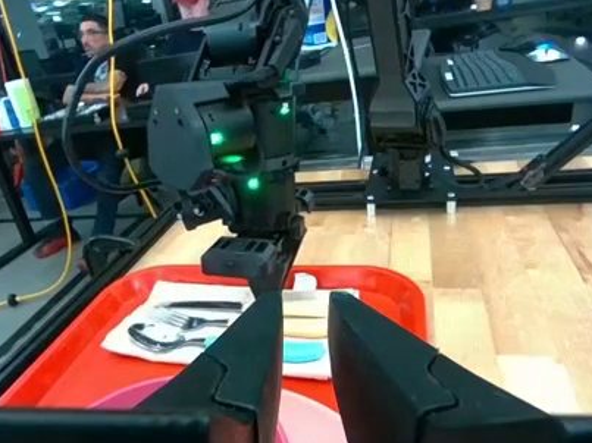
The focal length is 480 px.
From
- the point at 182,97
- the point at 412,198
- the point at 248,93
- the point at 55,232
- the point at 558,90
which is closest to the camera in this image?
the point at 182,97

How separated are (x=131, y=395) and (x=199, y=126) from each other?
0.19 m

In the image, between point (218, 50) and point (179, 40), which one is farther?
point (179, 40)

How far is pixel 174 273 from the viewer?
564 millimetres

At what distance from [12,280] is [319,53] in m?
2.19

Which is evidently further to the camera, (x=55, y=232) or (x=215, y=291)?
(x=55, y=232)

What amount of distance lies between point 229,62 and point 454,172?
44.9 centimetres

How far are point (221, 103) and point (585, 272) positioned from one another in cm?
40.3

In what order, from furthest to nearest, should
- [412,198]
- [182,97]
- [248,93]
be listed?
[412,198] > [248,93] > [182,97]

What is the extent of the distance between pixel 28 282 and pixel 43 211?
1.876 ft

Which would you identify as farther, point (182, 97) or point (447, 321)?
point (447, 321)

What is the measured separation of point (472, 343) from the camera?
0.42 metres

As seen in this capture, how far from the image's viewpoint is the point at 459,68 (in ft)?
3.76

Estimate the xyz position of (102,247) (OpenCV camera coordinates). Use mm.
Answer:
(-271, 35, 637)

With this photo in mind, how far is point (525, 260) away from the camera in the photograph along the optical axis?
1.767 feet

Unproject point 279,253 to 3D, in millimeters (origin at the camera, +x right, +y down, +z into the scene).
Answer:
(-15, 27, 407)

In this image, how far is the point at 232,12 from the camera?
372 mm

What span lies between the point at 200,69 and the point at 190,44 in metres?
2.16

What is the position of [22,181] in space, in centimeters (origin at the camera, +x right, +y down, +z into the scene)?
(-172.0, -25.6, 282.7)

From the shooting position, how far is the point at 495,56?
47.30 inches

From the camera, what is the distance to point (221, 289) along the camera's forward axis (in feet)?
1.77

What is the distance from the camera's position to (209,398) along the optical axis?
0.06 m

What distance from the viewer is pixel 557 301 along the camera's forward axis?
1.528 feet
